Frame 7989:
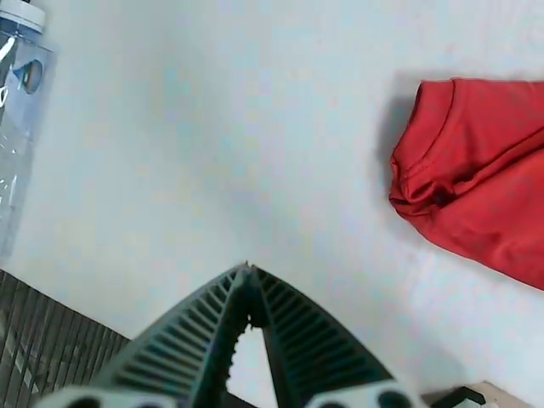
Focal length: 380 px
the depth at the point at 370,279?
27.5 cm.
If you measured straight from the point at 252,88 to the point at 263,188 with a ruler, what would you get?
7.7 cm.
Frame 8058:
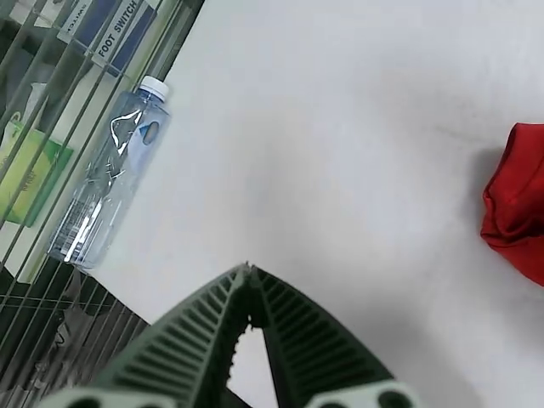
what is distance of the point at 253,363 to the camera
32.8 cm.
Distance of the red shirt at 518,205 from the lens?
24.4 cm.
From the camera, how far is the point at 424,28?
34.5 cm.
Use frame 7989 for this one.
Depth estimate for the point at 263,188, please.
29.7 cm.
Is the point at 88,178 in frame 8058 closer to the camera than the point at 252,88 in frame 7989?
No.
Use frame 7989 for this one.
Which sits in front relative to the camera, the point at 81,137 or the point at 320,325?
The point at 320,325.
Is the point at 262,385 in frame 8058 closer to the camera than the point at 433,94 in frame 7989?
No.
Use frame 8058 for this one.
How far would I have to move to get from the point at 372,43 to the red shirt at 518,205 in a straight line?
20.6 cm.
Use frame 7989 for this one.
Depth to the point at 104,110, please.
33.7 cm.
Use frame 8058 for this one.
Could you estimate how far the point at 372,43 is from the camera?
36.7 cm.
